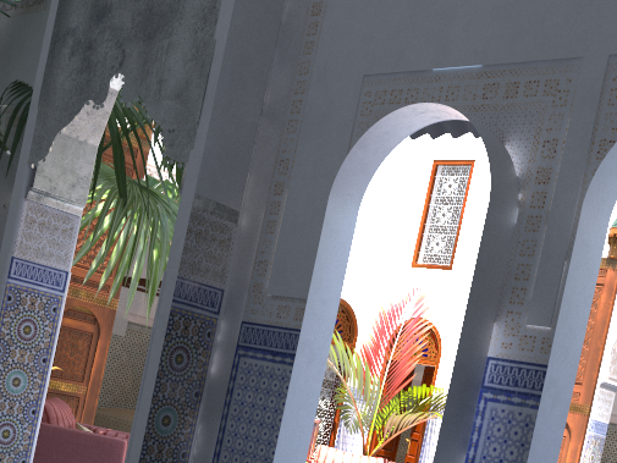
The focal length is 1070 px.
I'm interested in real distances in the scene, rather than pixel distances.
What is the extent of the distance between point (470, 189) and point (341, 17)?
559 cm

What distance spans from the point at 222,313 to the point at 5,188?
1750 millimetres

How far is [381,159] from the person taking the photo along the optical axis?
3.64 m

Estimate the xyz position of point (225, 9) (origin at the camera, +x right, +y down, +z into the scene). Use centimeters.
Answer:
(-28, -75, 398)

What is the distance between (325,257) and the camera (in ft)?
11.7

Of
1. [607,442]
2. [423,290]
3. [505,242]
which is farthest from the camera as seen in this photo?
[607,442]

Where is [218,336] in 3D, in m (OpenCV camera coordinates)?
(-0.34, 0.39, 4.03)

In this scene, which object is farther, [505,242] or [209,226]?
[209,226]

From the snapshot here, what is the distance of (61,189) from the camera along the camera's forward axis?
4777 millimetres

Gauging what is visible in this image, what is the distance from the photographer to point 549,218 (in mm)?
3108

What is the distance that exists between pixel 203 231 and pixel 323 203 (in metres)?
0.48

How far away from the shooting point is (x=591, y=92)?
3127 mm

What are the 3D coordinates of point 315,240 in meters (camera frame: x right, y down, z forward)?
(0.03, 0.03, 3.77)

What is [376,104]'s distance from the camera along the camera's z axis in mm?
3740

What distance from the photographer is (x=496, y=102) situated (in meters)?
3.37

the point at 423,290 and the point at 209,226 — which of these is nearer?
the point at 209,226

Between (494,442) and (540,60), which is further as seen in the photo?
(540,60)

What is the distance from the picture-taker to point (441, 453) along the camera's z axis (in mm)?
3003

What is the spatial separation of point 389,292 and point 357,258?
0.53 metres

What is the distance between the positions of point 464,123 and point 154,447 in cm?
176

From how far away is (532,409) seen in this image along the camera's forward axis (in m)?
2.97

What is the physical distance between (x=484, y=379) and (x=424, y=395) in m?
5.77

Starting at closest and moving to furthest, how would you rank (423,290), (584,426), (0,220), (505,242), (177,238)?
1. (505,242)
2. (177,238)
3. (0,220)
4. (584,426)
5. (423,290)
